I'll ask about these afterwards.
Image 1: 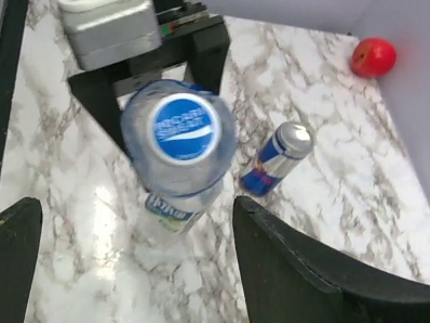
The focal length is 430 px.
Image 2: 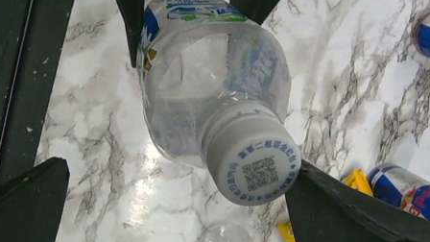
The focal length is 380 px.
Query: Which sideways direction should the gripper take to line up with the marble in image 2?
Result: right
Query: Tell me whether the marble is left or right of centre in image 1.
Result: left
